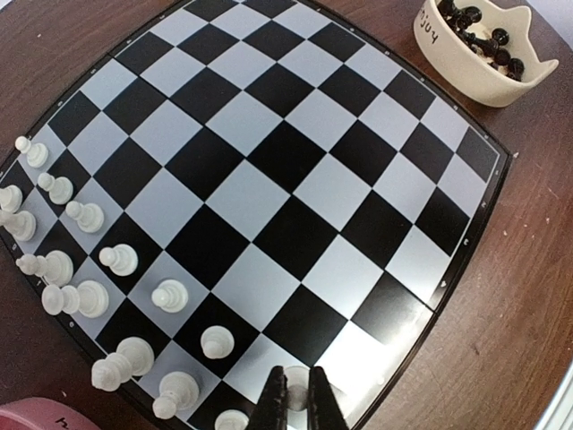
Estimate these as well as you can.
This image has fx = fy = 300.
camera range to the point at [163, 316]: 134 millimetres
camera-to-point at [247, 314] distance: 140 millimetres
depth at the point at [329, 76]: 176 millimetres
